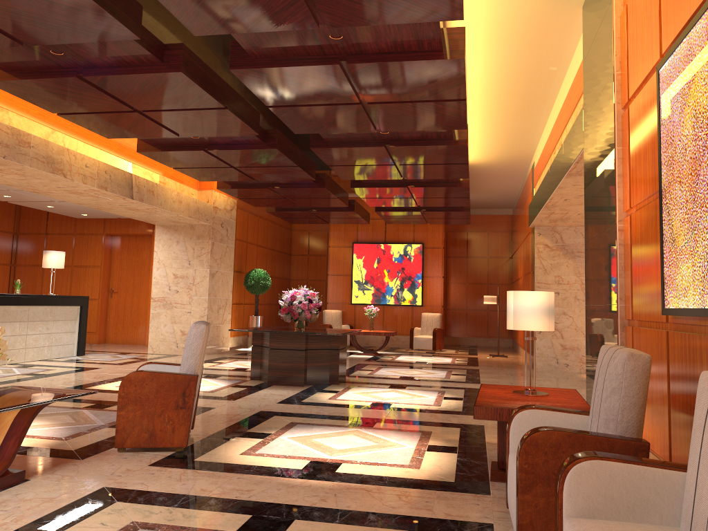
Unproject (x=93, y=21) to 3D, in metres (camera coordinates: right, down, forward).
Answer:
(-2.03, -1.72, 4.78)

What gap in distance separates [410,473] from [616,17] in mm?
3779

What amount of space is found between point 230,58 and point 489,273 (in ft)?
46.5

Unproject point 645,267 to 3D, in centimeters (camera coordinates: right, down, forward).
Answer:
(191, 18, 401)

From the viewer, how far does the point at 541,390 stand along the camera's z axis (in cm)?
463

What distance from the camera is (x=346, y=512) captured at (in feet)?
11.1

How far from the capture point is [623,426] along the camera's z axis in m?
2.82

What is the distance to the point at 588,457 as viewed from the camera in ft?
7.67

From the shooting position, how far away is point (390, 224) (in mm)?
17120

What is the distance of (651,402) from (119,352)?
11158mm

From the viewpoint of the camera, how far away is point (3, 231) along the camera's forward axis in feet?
49.5

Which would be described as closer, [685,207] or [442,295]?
[685,207]

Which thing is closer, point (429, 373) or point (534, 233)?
point (429, 373)

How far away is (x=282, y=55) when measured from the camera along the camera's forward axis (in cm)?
559

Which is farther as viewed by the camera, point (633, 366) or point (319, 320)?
point (319, 320)

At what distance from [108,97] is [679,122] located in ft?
18.4

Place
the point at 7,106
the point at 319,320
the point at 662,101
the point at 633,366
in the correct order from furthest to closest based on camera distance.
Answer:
1. the point at 319,320
2. the point at 7,106
3. the point at 662,101
4. the point at 633,366

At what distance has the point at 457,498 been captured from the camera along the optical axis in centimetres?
367

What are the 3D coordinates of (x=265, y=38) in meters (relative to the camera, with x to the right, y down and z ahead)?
(-0.76, -1.73, 5.23)

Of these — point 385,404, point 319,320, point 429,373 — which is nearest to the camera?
point 385,404

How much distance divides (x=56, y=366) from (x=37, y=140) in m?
4.03

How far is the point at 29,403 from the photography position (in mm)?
3687

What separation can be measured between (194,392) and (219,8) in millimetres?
2867
